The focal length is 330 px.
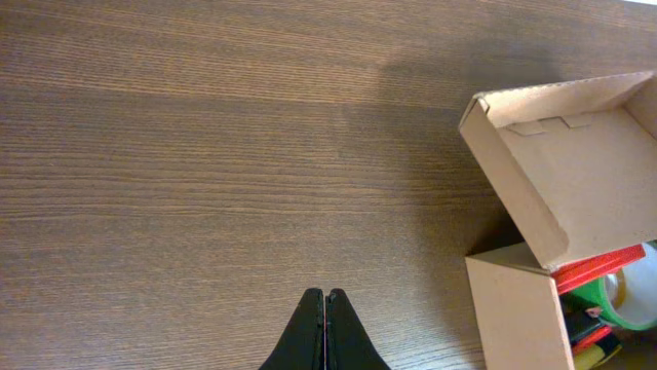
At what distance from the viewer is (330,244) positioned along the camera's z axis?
0.31m

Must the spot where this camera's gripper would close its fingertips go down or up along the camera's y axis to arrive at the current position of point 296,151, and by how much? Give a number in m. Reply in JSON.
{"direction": "up", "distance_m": 0.065}

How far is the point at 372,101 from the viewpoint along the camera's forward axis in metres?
0.33

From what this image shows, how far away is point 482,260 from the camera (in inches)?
12.02

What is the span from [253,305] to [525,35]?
40.7cm

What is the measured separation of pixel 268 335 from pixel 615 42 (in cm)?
51.7

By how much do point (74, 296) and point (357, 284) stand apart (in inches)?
9.18

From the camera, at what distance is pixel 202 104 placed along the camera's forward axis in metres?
0.29

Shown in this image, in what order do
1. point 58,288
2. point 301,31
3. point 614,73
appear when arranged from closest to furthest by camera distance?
point 58,288
point 301,31
point 614,73

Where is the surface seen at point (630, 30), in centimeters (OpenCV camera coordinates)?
(37.3, -19.2, 41.0)

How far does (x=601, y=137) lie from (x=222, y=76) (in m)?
0.37

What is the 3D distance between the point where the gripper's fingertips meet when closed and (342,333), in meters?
0.03

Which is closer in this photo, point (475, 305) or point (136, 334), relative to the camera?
point (136, 334)

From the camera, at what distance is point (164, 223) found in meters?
0.28

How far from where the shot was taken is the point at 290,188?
0.997ft

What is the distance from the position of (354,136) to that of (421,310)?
0.591 feet

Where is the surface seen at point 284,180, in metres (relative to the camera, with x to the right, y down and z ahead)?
(-0.041, -0.005, 0.304)

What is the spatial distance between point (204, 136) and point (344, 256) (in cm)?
16.5

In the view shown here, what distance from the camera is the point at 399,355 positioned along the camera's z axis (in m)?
0.31

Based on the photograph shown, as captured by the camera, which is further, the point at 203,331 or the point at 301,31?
the point at 301,31

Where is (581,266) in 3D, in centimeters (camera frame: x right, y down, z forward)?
(20.4, 6.5, 26.7)

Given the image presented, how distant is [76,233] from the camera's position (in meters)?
0.27

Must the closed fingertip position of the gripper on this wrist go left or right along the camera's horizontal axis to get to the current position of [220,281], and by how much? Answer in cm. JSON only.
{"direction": "left", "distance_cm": 9.3}

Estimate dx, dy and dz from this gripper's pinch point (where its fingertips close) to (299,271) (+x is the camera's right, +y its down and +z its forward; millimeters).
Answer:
(-27, 43, 204)

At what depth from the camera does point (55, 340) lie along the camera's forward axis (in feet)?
0.84

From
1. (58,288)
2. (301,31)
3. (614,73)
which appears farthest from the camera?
(614,73)
